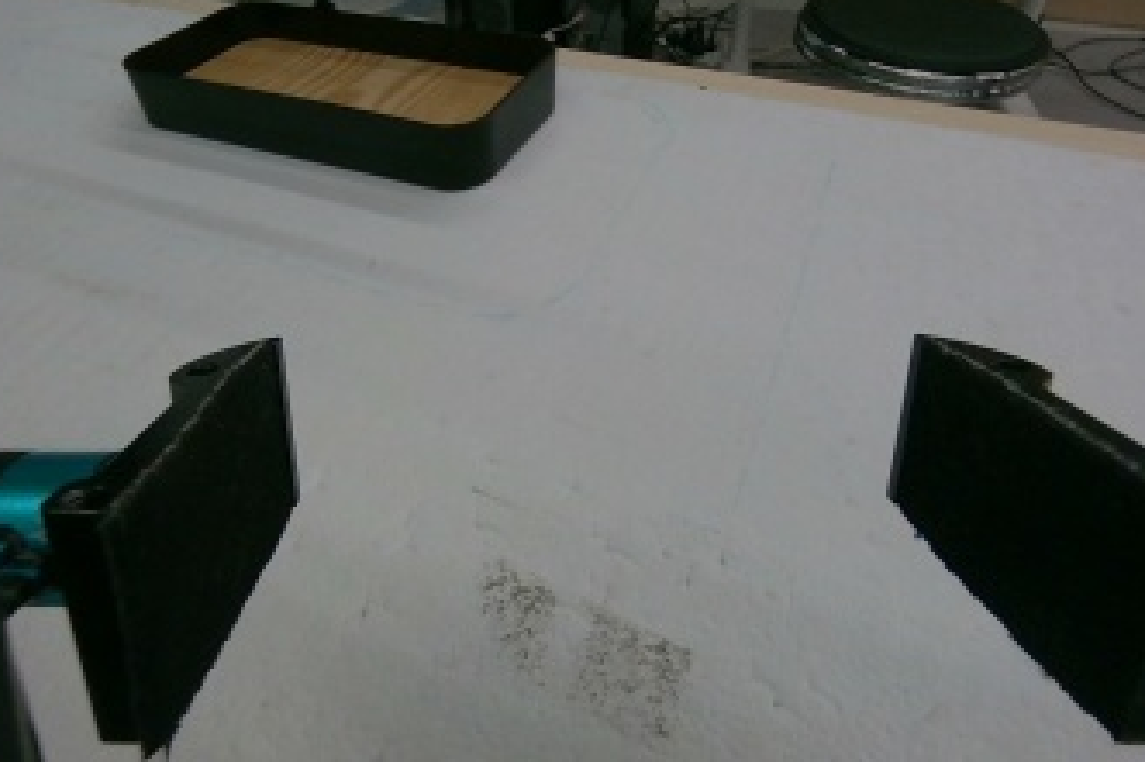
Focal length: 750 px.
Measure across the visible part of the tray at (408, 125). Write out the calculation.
True size: about 20.6 cm
Edges: (125, 65), (542, 120)
Size in the image = sqrt((542 - 125)^2 + (120 - 65)^2) = 421 px
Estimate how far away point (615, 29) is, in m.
1.683
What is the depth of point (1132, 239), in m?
0.273
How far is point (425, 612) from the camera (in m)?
0.179
